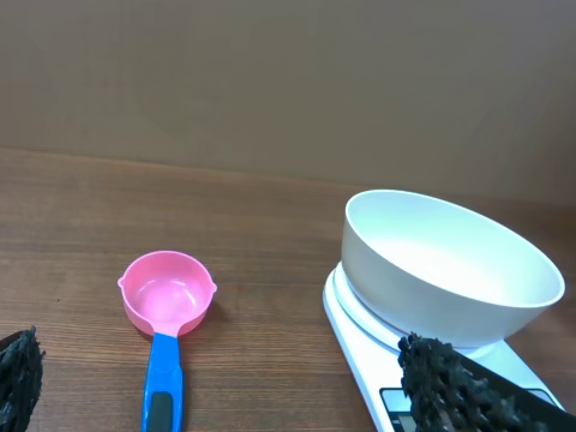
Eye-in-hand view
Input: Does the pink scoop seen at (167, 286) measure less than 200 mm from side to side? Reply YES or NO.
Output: YES
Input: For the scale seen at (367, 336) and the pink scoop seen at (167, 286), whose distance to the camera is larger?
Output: The pink scoop
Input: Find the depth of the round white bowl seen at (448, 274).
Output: 378 mm
